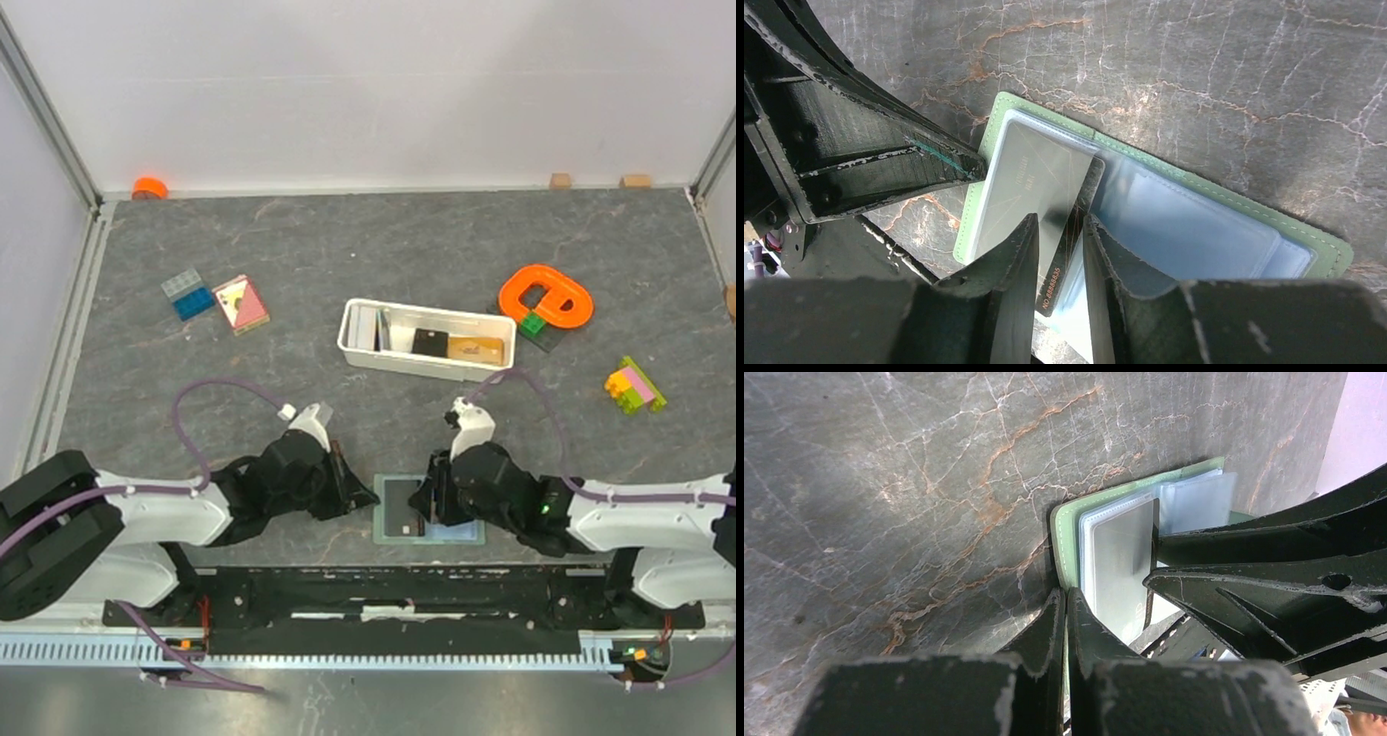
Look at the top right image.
Q: Give the along-axis distance from the fingertip plane to the black credit card seen at column 1047, row 189.
A: 0.6 inches
